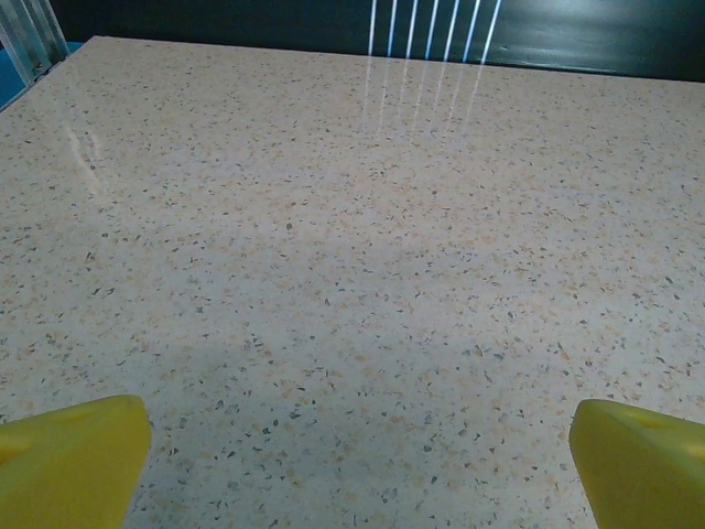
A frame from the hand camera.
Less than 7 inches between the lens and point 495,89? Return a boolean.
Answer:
false
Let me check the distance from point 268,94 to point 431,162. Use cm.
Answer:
It comes to 14.9 centimetres.
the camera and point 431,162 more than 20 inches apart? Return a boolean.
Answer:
false
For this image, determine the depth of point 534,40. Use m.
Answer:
The camera is 0.399 metres from point 534,40.
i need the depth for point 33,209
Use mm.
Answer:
Somewhere near 239 millimetres.
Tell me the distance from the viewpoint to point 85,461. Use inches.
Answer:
Roughly 2.9 inches from the viewpoint.
